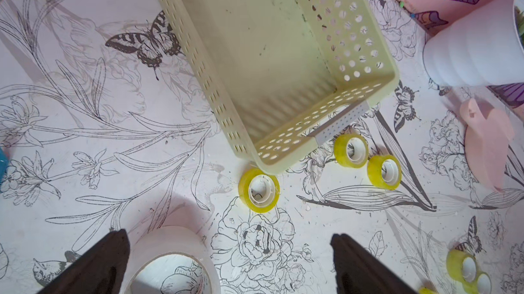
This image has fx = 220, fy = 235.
Question: The pale yellow-green storage box at <264, 3>, left or right of the fingertips, and how much?
Options: 49 mm left | 49 mm right
Answer: 49 mm right

Question: Is the small yellow roll at <257, 186> less than 400 mm from where the fingers end?
Options: Yes | No
Answer: Yes

Question: Along the approach direction, how far must the gripper still advance to reach the pale yellow-green storage box at <264, 3>?
Options: 171 mm | 289 mm
Answer: 289 mm

Question: Is the pale yellow-green storage box at <264, 3> higher or lower than the gripper's aim point in the wrist camera, and by what distance?
Options: 92 mm down | 92 mm up
Answer: 92 mm up

